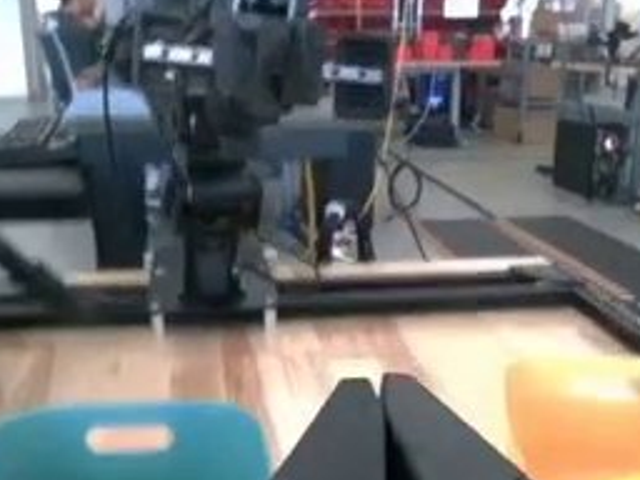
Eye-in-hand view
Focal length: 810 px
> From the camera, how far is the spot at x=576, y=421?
Looks like 19.8 inches.
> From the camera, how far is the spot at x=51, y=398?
Looks like 24.1 inches.
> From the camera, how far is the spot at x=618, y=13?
Looks like 197.6 inches.
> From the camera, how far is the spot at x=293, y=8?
Looks like 24.0 inches.
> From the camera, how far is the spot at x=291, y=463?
Looks like 3.1 inches.
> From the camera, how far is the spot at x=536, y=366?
Looks like 19.6 inches.
